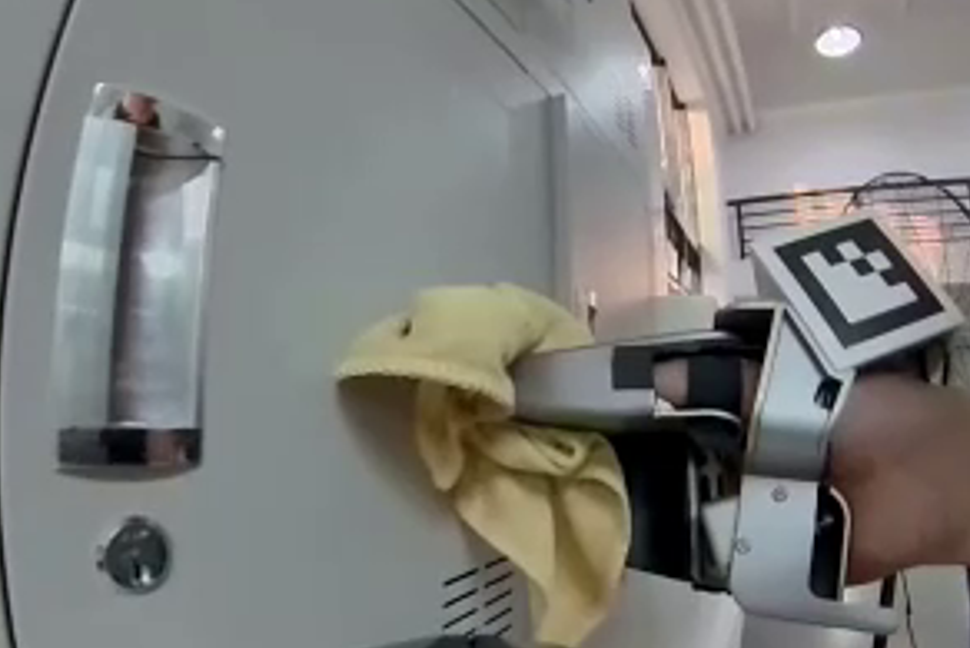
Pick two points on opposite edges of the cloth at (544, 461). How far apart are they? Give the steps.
Physical span ~ 14.8 cm
Opposite edges: (416, 296), (624, 564)
Apparent span = sqrt((624 - 416)**2 + (564 - 296)**2) = 339 px
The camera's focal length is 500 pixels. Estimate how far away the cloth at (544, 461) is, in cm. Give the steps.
Distance from the camera = focal length * physical span / apparent span = 500 * 14.8 / 339 = 21.8 cm
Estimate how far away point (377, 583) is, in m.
0.200
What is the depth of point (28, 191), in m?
0.098
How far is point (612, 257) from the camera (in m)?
0.433
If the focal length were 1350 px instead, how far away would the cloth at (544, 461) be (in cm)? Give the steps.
Distance from the camera = focal length * physical span / apparent span = 1350 * 14.8 / 339 = 58.9 cm
